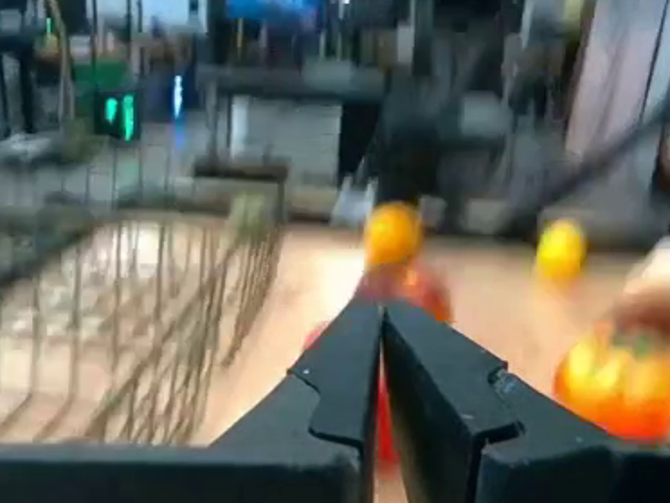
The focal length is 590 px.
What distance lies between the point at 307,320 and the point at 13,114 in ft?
13.890

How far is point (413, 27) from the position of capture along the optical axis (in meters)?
0.482

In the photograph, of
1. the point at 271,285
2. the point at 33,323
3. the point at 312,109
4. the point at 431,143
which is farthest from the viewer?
the point at 312,109

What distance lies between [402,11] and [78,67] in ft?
13.272

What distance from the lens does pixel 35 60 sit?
149.77 inches

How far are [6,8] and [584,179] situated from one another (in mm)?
3800

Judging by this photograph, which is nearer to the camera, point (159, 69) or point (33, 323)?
point (33, 323)

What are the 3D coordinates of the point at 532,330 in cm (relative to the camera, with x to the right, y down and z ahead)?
(18.1, 7.3, 54.2)

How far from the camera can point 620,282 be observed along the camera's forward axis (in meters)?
0.687

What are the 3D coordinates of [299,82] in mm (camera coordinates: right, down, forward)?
(-74, -355, 1211)

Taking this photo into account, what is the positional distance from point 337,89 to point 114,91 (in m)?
3.410

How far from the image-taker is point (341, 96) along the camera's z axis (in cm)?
120.5

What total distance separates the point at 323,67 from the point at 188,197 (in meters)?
0.640

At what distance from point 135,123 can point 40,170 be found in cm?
90.6

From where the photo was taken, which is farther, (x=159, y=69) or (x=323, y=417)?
(x=159, y=69)

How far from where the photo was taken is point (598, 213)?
0.877 meters

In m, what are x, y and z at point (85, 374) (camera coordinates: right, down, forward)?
(-0.173, 0.085, 0.402)

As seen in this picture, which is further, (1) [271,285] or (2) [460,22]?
(1) [271,285]

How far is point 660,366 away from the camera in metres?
0.371

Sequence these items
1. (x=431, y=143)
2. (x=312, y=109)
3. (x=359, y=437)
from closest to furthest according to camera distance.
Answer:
(x=359, y=437) < (x=431, y=143) < (x=312, y=109)

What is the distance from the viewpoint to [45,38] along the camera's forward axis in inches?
146.61

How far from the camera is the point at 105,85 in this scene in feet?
13.340

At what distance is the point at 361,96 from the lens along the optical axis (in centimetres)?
120.5
